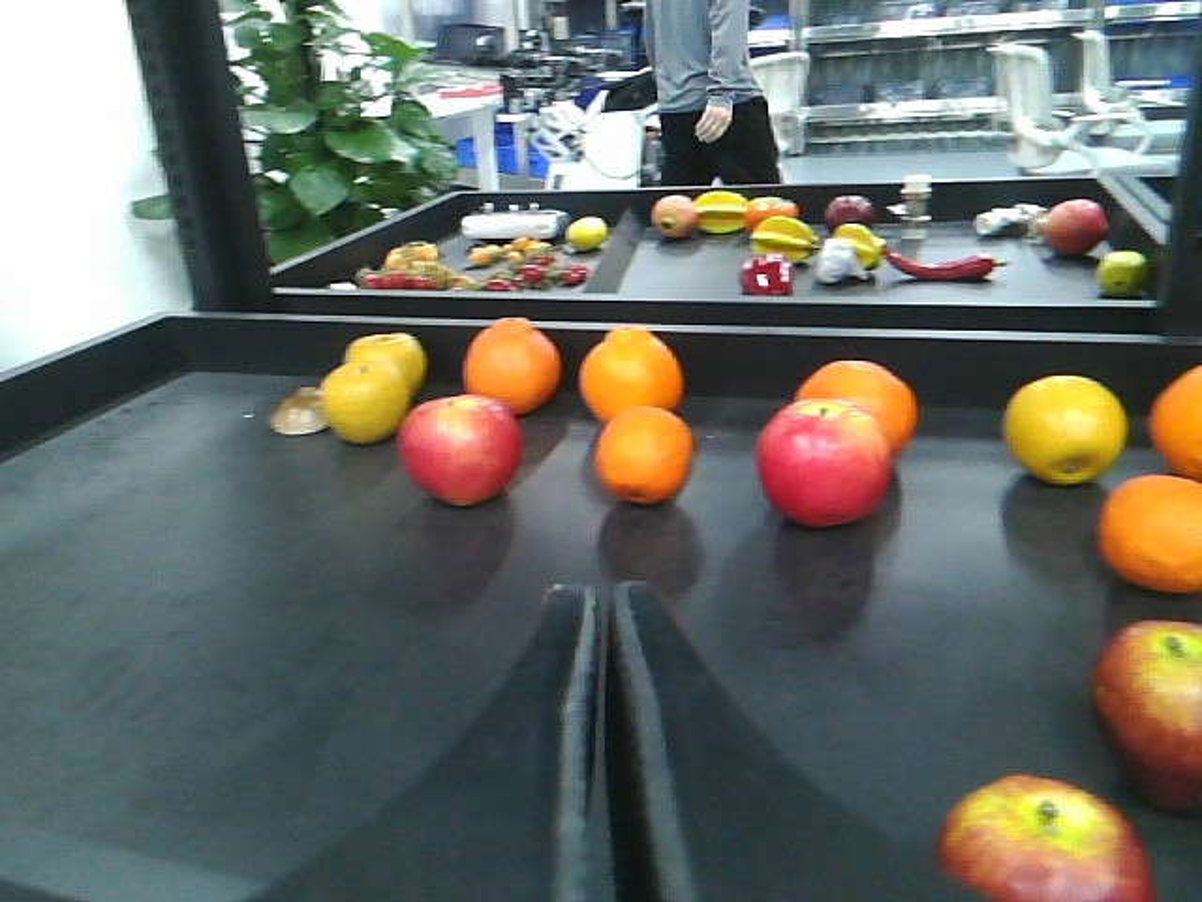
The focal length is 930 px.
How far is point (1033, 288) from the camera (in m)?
1.226
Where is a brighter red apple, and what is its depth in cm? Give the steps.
Position in the image: (461, 440)
Edge pixels: (399, 450), (521, 450)
Size in the image = 521 - 399 = 122 px
True size: about 9.8 cm
Depth = focal length * true size / size in the image = 930 * 9.8 / 122 = 74.7 cm
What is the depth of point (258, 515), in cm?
77.4
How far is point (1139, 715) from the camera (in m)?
0.412
